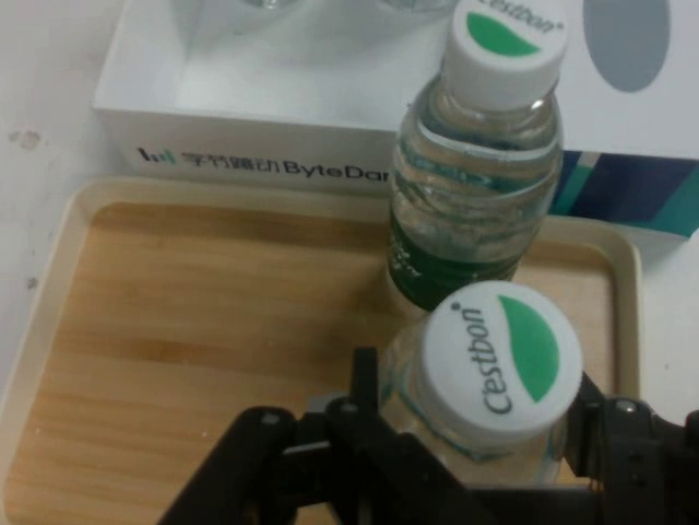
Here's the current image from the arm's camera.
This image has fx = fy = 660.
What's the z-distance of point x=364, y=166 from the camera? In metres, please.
About 0.324 m.
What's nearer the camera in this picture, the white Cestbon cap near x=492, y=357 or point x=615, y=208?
The white Cestbon cap near x=492, y=357.
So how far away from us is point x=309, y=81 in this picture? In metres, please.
About 0.404 m.
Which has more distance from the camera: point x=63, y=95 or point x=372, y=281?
Point x=63, y=95.
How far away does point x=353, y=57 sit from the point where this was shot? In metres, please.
About 0.409 m.
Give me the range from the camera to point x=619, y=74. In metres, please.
About 0.377 m.
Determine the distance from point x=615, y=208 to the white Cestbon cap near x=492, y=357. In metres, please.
About 0.227 m.
